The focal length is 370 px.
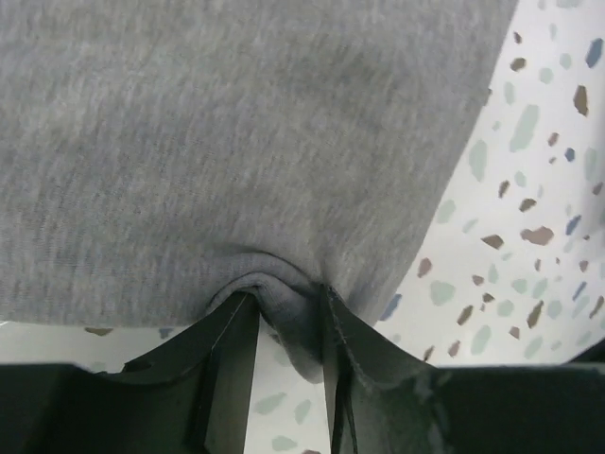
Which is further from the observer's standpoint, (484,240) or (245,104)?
(484,240)

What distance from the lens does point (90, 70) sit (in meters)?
0.12

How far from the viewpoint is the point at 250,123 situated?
13.4 cm

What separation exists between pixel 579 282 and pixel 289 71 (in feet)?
0.85

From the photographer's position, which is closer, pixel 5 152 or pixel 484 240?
pixel 5 152

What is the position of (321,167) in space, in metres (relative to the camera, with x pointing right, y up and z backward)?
(0.005, 0.025, -0.145)

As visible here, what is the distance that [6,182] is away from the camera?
0.11 metres

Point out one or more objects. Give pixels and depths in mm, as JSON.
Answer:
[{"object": "grey cloth", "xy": [285, 142], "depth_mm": 139}]

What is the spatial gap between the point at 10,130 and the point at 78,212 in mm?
30

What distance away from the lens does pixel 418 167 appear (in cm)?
15.8

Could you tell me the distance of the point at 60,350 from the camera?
13.6cm

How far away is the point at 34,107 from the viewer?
112mm

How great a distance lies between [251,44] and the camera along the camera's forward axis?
0.13 m

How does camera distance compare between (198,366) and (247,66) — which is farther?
(247,66)

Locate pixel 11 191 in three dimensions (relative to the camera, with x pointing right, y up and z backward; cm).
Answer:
(-9.4, 1.2, -11.5)

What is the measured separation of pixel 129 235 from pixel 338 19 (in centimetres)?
10.8

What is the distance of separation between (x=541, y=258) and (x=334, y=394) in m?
0.21

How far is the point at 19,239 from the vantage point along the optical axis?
11.9cm
